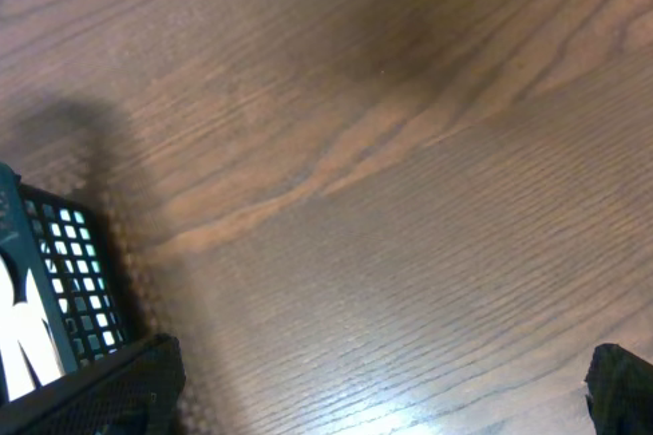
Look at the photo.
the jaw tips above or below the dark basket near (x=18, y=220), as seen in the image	Below.
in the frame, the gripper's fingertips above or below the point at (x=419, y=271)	Below.
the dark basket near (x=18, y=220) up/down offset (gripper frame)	Down: 1.2 inches.
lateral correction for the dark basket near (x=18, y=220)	Left.
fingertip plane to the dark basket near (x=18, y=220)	5.4 inches.
